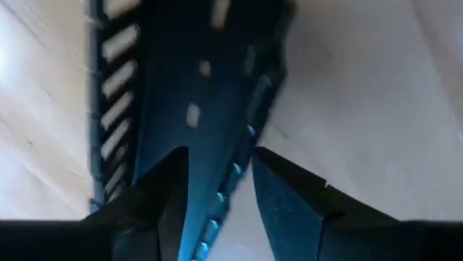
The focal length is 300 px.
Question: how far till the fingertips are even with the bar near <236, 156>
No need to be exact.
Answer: 24 millimetres

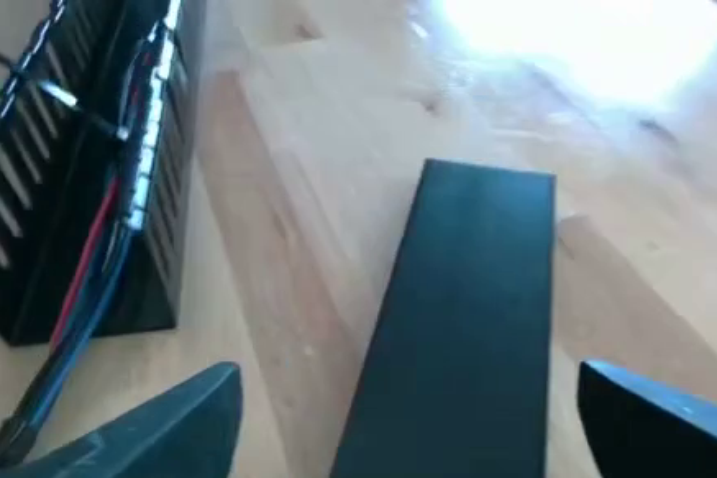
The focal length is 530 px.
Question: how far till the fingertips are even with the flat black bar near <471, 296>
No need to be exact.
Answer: 56 millimetres

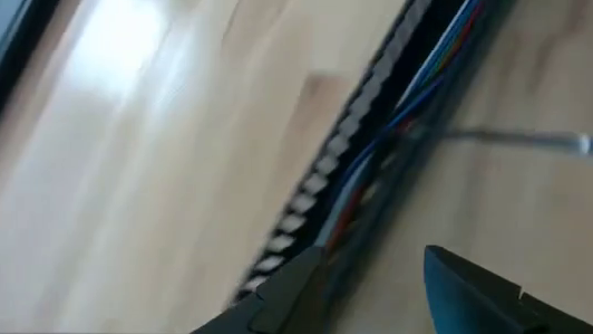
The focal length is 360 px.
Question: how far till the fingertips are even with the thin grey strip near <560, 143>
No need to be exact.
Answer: 118 millimetres

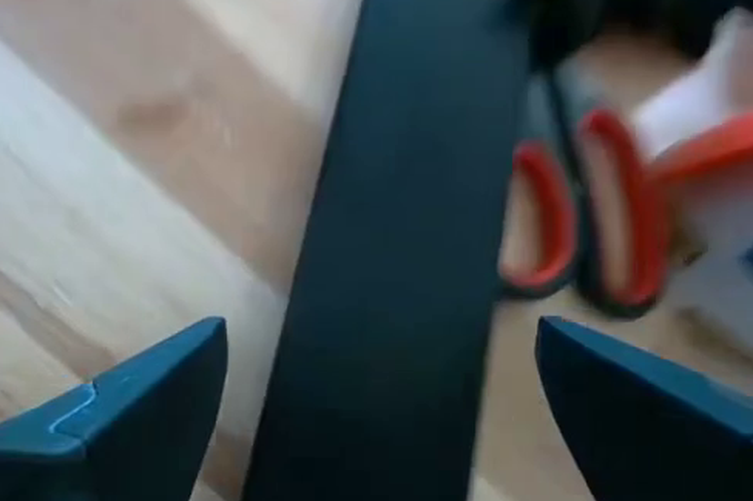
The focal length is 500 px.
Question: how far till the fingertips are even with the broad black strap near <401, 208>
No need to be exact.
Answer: 33 millimetres

